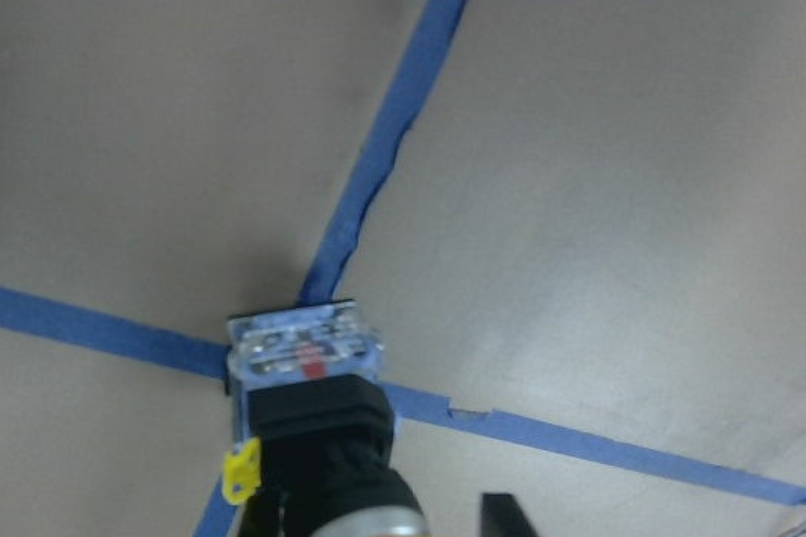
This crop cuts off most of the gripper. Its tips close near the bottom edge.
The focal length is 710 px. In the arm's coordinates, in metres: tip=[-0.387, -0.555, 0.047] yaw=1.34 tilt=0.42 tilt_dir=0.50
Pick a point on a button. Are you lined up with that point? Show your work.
Button: pixel (321, 455)
Going straight down, the gripper lands at: (383, 532)
Gap right in the image: about -0.013 m
Gap up in the image: about 0.022 m
Image right, in the arm's axes = (cos(yaw), sin(yaw)) = (cos(1.34), sin(1.34)) = (0.229, 0.973)
Image up, in the arm's axes = (-sin(yaw), cos(yaw)) = (-0.973, 0.229)
Move = gap right * image right + gap up * image up = -0.013 * (0.229, 0.973) + 0.022 * (-0.973, 0.229) = (-0.024, -0.008) m
Target = tip + move = (-0.387, -0.555) + (-0.024, -0.008) = (-0.411, -0.563) m
Distance to move = sqrt((-0.024)^2 + (-0.008)^2) = 0.025 m
Lined up (within 0.02 m)? 0.025 >= 0.02, so no
